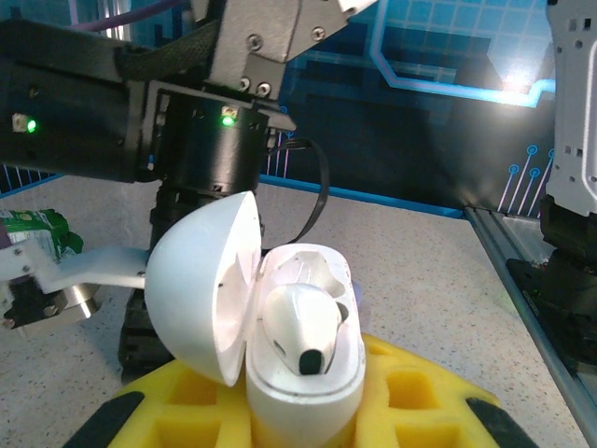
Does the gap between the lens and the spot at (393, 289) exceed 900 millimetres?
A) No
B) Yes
A
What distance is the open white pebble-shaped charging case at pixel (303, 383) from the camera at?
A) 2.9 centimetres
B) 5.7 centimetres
B
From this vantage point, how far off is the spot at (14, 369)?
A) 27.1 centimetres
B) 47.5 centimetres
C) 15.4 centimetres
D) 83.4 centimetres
A
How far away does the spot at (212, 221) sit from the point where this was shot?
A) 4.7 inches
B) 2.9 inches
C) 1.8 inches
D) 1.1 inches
B
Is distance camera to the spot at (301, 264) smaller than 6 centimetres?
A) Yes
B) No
B
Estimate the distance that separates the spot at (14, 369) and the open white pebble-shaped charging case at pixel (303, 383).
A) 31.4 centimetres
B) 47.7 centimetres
A
